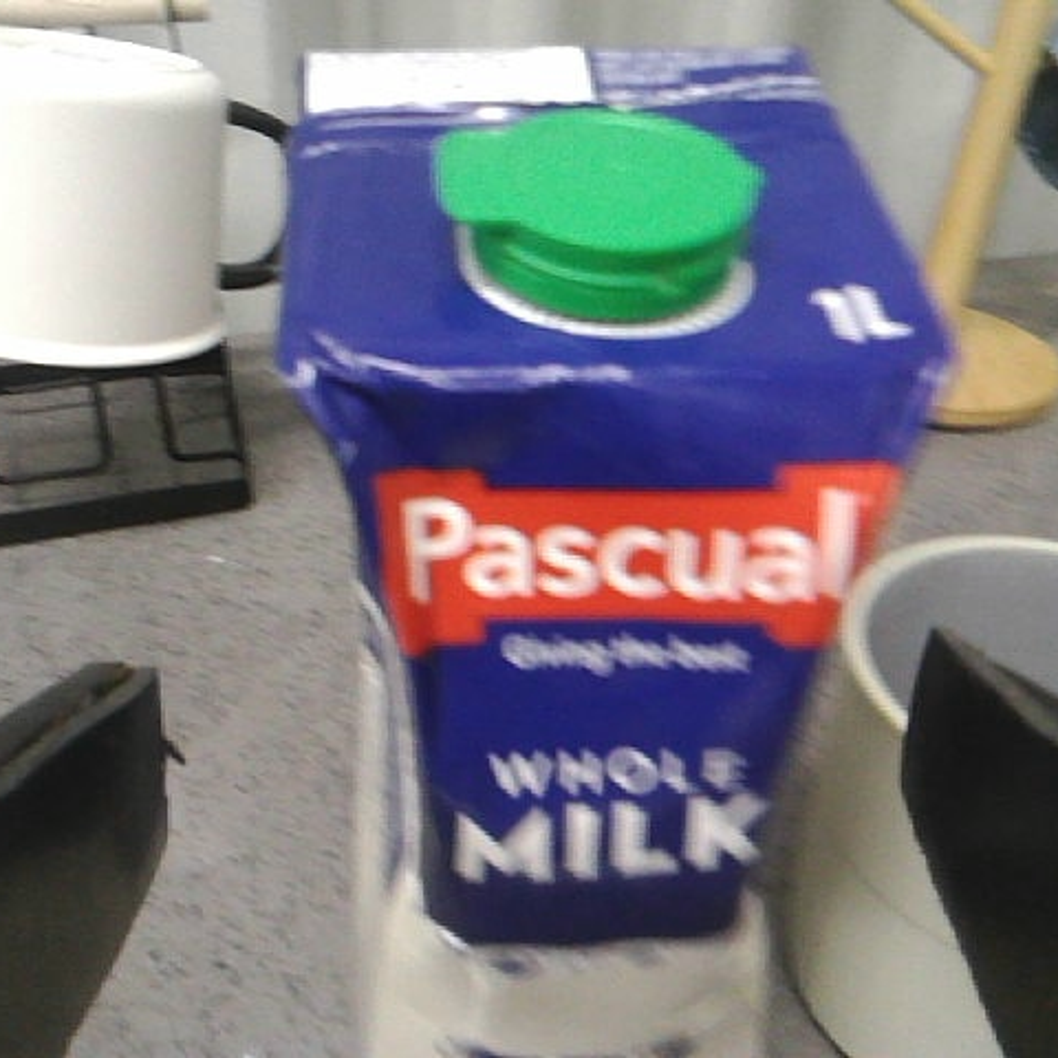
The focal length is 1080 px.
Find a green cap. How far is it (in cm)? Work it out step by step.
Pixel: (609, 214)
Edge pixels: (450, 214), (750, 214)
Size in the image = 750 - 450 = 300 px
Actual size ≈ 3.2 cm
Distance = focal length * actual size / size in the image = 1080 * 3.2 / 300 = 11.5 cm
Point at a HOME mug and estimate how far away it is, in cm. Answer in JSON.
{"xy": [69, 144], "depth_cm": 31.2}
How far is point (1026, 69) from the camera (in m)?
0.424
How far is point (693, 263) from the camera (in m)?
0.112
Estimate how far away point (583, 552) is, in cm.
12.2
